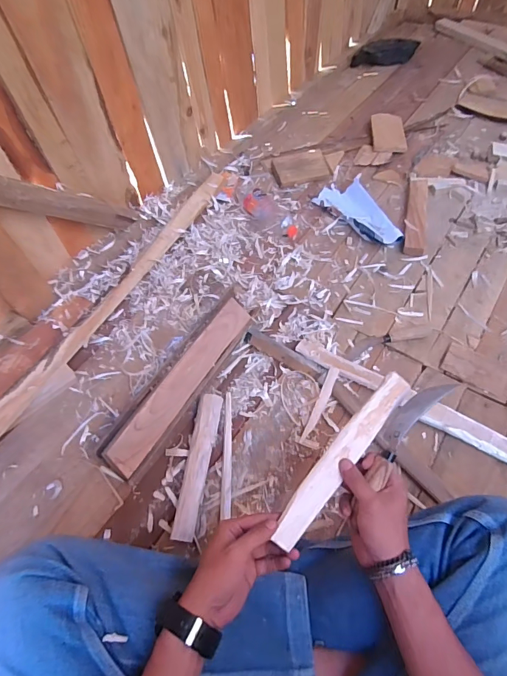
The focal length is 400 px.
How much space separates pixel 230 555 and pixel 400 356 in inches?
21.71

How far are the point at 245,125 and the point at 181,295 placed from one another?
0.698 m

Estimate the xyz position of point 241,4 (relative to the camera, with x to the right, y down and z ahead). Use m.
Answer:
(-0.031, -0.873, 1.042)

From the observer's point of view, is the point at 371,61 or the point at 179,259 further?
the point at 371,61

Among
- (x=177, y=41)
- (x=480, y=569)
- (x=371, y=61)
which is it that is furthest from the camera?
(x=371, y=61)

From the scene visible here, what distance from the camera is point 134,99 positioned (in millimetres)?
899

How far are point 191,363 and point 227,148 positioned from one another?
0.778 m

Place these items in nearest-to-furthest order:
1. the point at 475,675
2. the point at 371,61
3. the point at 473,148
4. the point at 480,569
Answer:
the point at 475,675, the point at 480,569, the point at 473,148, the point at 371,61

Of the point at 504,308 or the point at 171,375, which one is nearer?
the point at 171,375

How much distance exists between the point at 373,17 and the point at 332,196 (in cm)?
112.1

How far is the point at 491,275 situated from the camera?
0.936m

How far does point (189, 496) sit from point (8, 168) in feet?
2.215

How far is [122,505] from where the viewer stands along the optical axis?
669 mm

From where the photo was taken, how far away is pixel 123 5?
2.583ft

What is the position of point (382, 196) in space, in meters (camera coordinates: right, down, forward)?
(0.359, -0.396, 1.111)

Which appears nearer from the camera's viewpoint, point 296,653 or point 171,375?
point 296,653

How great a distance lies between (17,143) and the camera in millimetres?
741

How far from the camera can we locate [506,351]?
814mm

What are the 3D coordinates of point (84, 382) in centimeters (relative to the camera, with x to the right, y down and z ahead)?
(-33.8, 8.8, 79.8)

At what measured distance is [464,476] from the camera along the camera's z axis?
26.55 inches

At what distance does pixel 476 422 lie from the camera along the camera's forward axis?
0.717 metres

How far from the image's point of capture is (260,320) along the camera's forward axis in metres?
0.880

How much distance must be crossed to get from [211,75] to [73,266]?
2.082 ft
